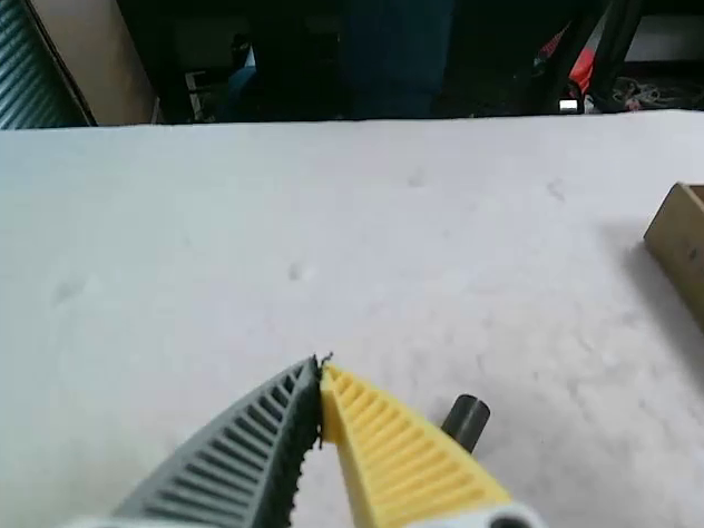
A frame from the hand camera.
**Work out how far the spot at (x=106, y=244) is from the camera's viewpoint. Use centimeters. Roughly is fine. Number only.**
35

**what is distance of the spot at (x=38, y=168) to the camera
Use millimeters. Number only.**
418

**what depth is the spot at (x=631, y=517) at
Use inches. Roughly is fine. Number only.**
9

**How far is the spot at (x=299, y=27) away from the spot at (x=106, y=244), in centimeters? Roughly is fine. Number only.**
32

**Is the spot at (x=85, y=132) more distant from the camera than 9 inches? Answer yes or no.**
yes

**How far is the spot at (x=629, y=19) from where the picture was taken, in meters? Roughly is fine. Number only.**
1.70

